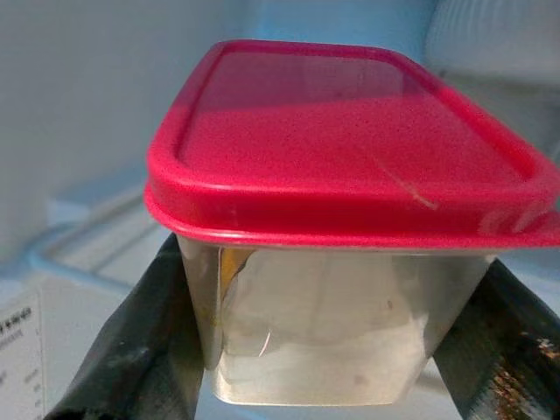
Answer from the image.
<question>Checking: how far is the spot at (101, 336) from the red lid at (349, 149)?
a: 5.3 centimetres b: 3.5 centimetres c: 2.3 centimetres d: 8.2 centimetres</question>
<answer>a</answer>
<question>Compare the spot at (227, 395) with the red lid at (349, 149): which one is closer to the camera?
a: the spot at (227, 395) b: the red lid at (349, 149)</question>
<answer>b</answer>
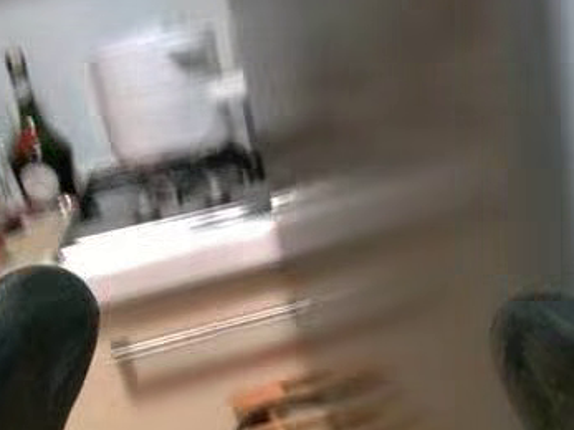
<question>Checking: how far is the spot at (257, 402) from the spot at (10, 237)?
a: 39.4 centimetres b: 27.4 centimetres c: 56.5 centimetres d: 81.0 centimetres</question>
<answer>a</answer>
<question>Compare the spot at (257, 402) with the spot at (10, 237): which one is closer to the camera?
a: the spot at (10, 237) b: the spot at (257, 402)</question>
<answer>b</answer>
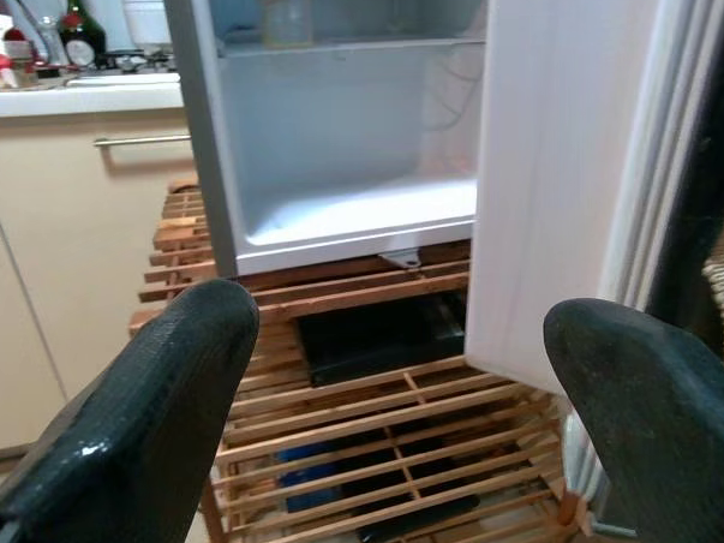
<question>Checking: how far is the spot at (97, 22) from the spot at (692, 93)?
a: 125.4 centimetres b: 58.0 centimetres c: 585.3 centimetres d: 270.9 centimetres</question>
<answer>a</answer>
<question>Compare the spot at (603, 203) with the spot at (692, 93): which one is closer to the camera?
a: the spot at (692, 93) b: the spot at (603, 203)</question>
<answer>a</answer>
